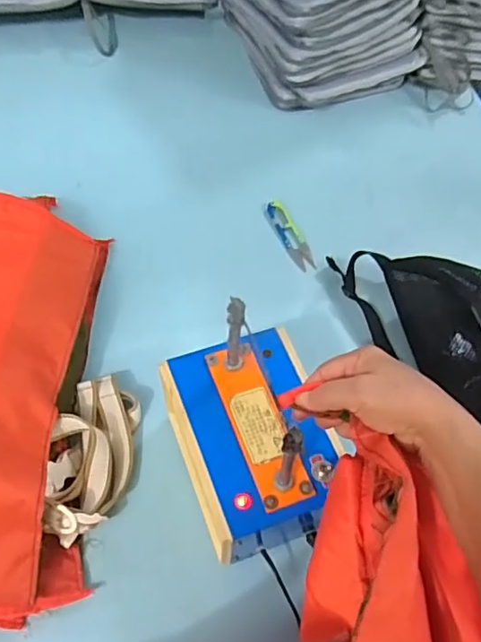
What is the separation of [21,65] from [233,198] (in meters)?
0.415

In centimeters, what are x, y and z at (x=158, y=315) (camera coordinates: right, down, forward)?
(-9.9, -0.5, 68.6)

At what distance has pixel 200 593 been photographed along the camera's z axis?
0.508 meters

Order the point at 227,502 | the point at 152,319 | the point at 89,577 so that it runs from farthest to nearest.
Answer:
the point at 152,319, the point at 89,577, the point at 227,502

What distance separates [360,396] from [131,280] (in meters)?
0.424

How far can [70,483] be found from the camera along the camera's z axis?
53.4 centimetres

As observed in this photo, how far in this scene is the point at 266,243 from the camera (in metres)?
0.749

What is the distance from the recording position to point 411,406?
0.354 meters

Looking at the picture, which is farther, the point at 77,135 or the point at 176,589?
the point at 77,135

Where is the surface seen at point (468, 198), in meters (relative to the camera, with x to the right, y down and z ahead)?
(0.314, -0.165, 0.789)

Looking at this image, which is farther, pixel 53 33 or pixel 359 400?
pixel 53 33

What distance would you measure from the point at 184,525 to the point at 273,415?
16.1 cm

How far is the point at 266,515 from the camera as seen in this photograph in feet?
1.442

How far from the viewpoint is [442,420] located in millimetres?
346

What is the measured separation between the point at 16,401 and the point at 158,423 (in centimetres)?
14.8

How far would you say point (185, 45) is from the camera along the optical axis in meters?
0.963

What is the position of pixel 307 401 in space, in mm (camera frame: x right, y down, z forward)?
(48, 58, 395)

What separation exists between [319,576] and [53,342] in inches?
14.21

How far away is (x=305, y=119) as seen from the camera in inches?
34.23

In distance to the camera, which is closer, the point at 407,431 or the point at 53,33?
the point at 407,431

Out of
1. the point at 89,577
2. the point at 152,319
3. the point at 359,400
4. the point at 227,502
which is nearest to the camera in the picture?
the point at 359,400

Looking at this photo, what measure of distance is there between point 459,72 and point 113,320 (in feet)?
2.112

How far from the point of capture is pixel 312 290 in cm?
70.6
